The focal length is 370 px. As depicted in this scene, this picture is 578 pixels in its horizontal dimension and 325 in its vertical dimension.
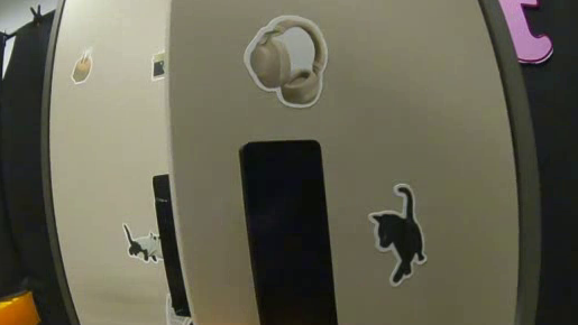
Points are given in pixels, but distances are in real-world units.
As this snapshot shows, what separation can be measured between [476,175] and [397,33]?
0.269 ft

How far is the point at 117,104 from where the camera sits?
191 mm

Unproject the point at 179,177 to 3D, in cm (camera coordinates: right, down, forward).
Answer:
(-3.8, 0.6, 12.0)

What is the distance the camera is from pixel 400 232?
141mm

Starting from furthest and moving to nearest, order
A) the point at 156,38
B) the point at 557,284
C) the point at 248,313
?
the point at 557,284 → the point at 156,38 → the point at 248,313

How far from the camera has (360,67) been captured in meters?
0.14

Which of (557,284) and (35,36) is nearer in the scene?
(557,284)

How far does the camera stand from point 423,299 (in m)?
0.14

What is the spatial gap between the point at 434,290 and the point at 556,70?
370 mm

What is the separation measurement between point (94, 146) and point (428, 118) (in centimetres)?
18.1

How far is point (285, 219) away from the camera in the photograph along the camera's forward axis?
127mm

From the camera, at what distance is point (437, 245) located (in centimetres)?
14.3

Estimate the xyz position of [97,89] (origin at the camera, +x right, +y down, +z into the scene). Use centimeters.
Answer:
(-11.8, -5.2, 19.5)

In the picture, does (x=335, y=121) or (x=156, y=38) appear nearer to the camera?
(x=335, y=121)

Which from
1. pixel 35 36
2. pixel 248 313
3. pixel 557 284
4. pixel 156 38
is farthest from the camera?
pixel 35 36

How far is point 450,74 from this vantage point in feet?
0.49

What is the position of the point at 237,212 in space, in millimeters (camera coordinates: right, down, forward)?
(-18, 20, 125)

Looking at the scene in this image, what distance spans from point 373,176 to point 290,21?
0.261 ft

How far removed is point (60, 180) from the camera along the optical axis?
0.633 ft

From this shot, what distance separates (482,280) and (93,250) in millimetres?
213

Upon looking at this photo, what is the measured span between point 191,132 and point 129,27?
13.2 cm

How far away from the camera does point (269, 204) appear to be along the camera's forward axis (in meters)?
0.13

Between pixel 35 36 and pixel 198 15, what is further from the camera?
pixel 35 36
